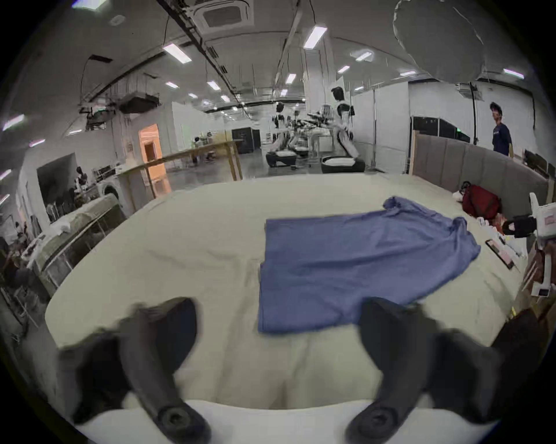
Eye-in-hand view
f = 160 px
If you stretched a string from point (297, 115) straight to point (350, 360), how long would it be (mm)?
5363
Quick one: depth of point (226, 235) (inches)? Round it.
18
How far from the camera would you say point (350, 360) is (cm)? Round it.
15
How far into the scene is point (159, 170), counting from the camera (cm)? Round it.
566
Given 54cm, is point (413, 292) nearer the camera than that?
Yes
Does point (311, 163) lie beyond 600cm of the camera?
No
